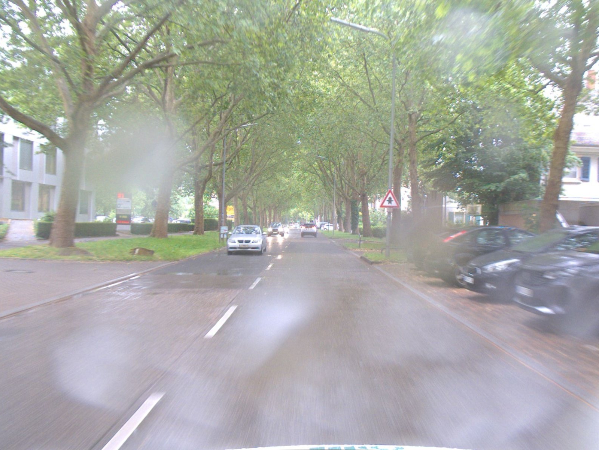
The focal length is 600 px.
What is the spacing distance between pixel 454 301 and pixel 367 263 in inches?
474

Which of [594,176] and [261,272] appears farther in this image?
[594,176]

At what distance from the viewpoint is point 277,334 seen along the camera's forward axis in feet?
28.1

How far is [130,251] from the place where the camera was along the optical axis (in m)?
26.3

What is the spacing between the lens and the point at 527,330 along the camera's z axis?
8.66m

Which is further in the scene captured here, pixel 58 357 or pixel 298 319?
pixel 298 319

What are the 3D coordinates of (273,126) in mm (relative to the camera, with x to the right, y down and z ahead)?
(-2572, -9092, 58988)

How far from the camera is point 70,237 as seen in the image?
23.5 m

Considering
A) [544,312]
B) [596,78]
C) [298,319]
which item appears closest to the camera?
[544,312]

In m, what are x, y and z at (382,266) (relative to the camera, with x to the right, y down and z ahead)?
(2.89, 1.39, 20.96)

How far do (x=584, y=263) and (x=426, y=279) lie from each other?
26.0 ft

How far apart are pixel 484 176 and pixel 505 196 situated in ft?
6.41

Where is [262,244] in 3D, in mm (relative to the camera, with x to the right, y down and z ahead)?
(-1868, 938, 30807)

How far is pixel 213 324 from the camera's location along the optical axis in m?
9.34

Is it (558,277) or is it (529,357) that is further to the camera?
(558,277)

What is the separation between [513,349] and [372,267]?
46.1ft

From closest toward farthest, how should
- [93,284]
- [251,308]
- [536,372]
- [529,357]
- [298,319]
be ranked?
1. [536,372]
2. [529,357]
3. [298,319]
4. [251,308]
5. [93,284]

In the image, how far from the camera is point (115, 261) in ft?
70.0

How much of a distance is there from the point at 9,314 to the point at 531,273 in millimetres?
8595

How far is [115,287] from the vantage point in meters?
14.6

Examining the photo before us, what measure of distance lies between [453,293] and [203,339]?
267 inches

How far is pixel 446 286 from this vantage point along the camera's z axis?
47.9 feet

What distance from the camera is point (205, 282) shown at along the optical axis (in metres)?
15.4
